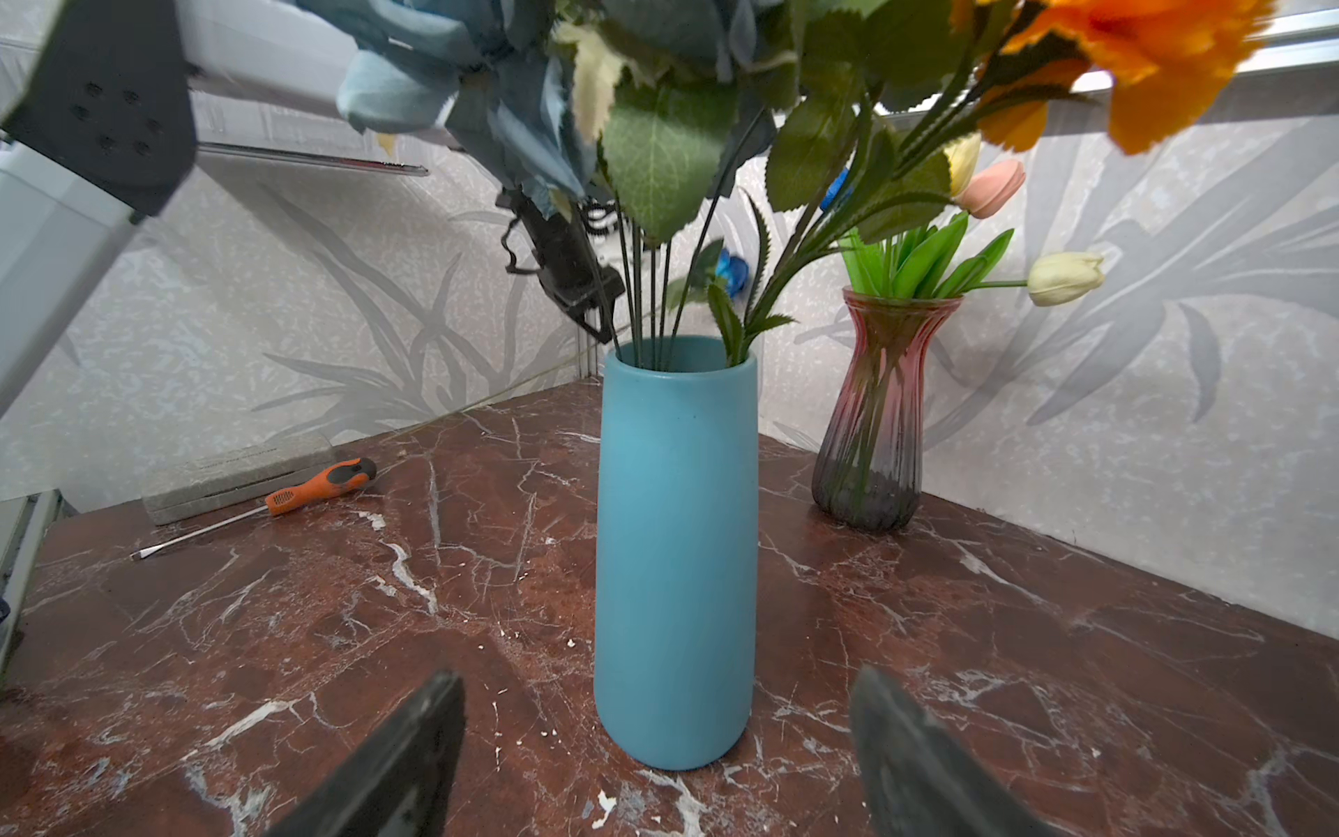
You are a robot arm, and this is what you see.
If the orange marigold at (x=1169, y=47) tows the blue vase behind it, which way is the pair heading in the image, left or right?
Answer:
right
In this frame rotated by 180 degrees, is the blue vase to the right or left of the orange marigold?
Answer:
right
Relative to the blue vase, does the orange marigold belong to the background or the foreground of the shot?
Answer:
the foreground
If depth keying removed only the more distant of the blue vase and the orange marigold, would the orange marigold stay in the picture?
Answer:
yes
